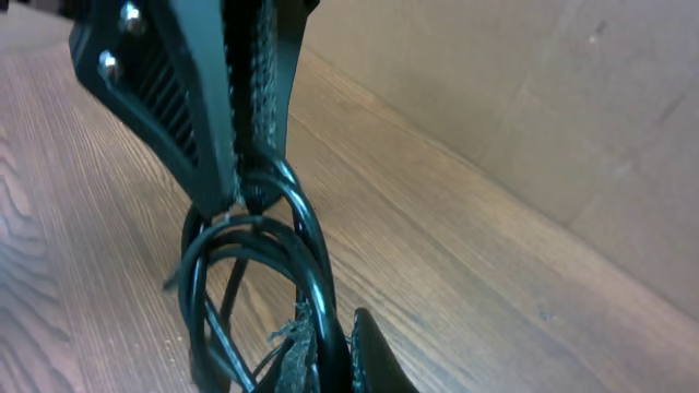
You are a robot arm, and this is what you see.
Query: Camera-to-spot at [660, 128] range, in cm?
Result: 35.8 cm.
Query: Give me the depth of the spot at [99, 360]. Use cm.
Result: 32.1 cm.
Query: How far back from the lens is the spot at [477, 109], in cm?
Result: 51.2 cm.
Query: Looking at this photo, what's the depth of the spot at [355, 340], in cm?
Result: 7.3 cm.
Query: What distance is the spot at [203, 72] from the camera at, in cm?
Result: 9.7 cm.
